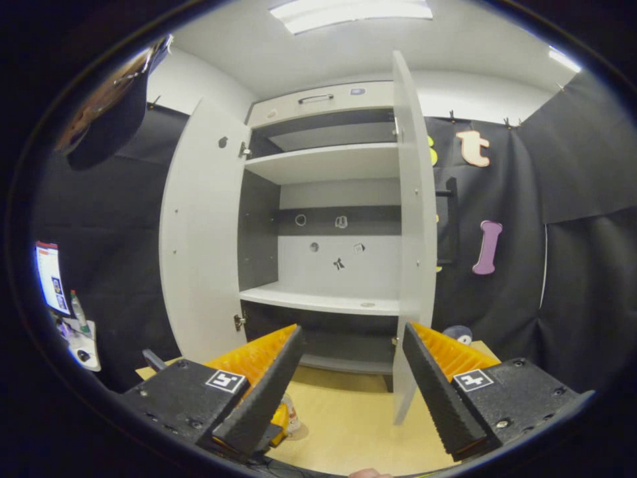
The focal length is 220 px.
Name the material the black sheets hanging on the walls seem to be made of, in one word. Fabric
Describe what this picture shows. A fisheye view past two black and orange gripper fingers shows a pale piece of furniture with shelves, surrounded by black sheets and a few colourful letter shapes.
Distance from camera: which is greater, the cabinet at (322, 218) or point (202, 335)? cabinet at (322, 218)
Need depth of point (166, 237) from the camera. Measure in mm. Digits only. 379
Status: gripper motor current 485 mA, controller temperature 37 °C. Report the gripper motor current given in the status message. 485 mA
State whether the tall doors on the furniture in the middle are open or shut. The tall doors are open.
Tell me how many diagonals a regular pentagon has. A regular pentagon has five diagonals.
